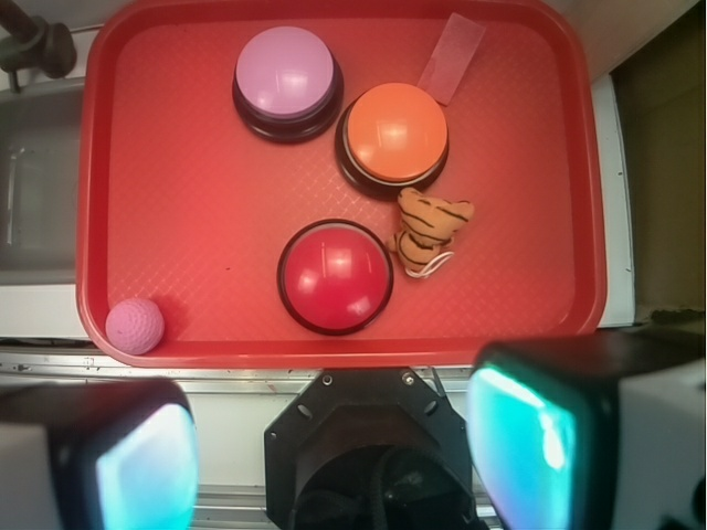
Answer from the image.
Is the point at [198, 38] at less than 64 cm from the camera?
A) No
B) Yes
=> B)
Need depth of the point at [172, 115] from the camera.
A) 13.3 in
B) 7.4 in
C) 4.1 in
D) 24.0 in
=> A)
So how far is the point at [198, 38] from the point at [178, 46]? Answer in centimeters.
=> 2.1 cm
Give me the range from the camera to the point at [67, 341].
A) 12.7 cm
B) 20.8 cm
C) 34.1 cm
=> C)
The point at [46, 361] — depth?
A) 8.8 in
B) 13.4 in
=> B)
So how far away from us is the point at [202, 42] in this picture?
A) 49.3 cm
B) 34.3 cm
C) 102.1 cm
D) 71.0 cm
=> B)
